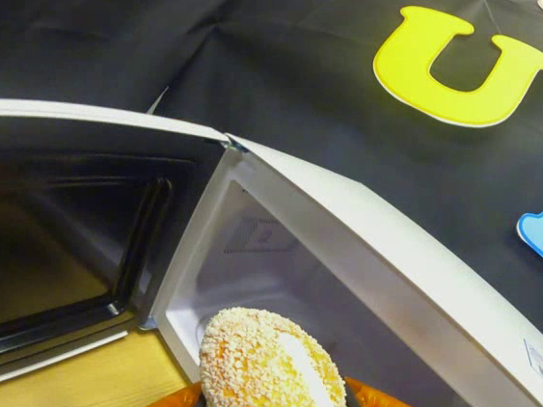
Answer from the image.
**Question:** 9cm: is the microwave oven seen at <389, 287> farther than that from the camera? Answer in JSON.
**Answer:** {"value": true}

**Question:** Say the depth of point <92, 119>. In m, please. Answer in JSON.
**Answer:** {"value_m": 0.139}

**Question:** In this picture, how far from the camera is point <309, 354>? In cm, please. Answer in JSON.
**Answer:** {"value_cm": 10.9}

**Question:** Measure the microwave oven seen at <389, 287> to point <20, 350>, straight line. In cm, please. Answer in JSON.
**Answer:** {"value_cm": 27.3}

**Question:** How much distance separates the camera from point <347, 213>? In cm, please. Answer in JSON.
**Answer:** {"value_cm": 19.7}

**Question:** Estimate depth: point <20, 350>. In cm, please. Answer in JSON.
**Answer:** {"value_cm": 15.8}

